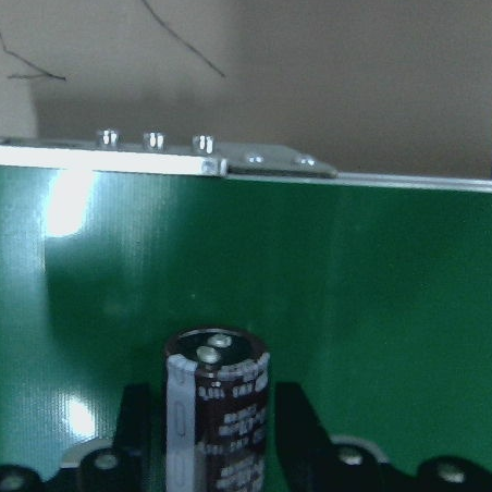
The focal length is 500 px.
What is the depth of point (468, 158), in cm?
21.8
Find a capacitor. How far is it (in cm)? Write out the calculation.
Location: (216, 364)
Opposite edges: (167, 409), (266, 409)
Apparent size = 266 - 167 = 99 px
Physical size ≈ 2.7 cm
Depth = focal length · physical size / apparent size = 500 · 2.7 / 99 = 13.6 cm
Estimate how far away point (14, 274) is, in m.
0.151
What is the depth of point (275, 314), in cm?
15.7
